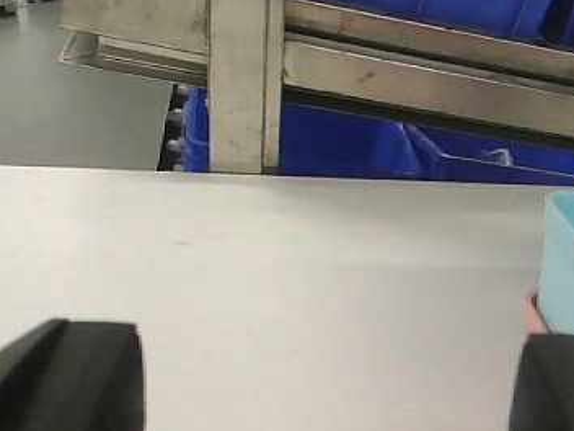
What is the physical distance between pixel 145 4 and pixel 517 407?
626 mm

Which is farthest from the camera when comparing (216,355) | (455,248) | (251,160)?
(251,160)

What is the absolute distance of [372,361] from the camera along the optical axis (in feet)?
1.620

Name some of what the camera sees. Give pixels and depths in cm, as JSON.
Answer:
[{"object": "table", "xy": [222, 343], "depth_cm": 49.8}]

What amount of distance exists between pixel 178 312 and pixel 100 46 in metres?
0.306

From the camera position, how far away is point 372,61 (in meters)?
0.694

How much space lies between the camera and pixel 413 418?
0.452 m

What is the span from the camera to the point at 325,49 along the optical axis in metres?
0.682

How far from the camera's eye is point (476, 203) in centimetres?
69.5

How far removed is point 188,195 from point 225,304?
158mm

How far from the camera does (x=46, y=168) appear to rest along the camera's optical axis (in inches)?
27.23

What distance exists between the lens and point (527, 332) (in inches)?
19.40

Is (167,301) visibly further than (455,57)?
No

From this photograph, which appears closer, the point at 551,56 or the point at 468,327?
the point at 468,327

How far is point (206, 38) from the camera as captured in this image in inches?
27.27

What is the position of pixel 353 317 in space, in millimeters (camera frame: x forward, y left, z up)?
(532, -44, -68)

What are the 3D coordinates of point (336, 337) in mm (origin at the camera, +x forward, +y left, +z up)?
(513, -32, -78)
